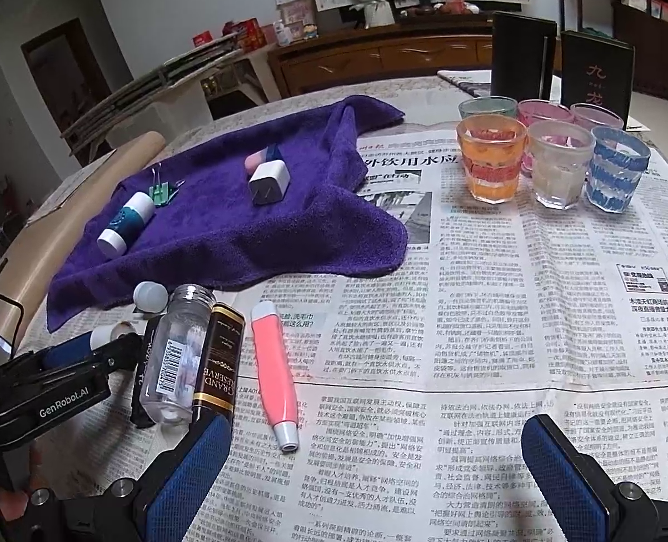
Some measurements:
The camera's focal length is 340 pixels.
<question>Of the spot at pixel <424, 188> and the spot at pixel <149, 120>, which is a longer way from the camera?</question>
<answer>the spot at pixel <149, 120></answer>
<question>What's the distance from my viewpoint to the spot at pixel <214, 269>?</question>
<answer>around 22.0cm</answer>
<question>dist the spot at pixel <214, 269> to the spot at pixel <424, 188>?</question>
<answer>around 16.1cm</answer>
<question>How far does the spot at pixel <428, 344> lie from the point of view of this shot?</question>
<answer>around 15.8cm</answer>
